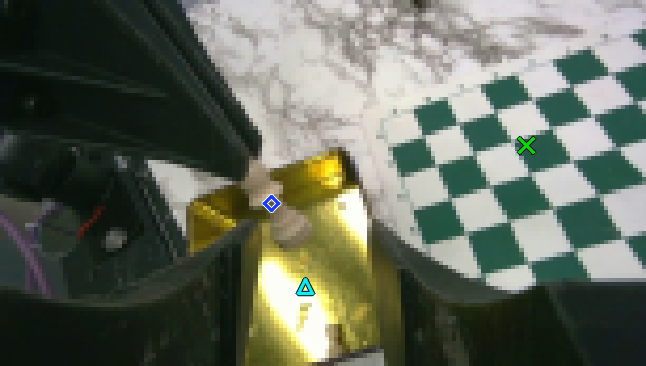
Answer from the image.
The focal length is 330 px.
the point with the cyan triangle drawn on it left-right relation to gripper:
left
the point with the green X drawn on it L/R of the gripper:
right
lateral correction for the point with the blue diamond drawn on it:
left
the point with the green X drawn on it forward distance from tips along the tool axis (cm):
15
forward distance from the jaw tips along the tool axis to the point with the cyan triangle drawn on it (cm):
5
